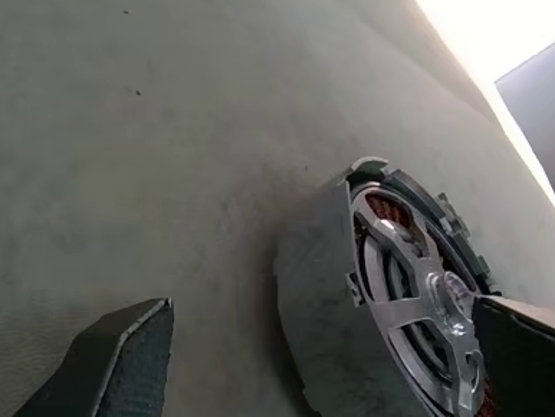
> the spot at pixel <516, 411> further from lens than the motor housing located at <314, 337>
no
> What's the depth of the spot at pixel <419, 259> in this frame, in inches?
roughly 6.6 in
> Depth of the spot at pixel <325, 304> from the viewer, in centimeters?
roughly 13.3 cm
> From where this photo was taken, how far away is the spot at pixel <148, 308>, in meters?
roughly 0.095 m
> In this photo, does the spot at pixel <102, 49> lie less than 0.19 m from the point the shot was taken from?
yes
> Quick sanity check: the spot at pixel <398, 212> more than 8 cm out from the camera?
yes
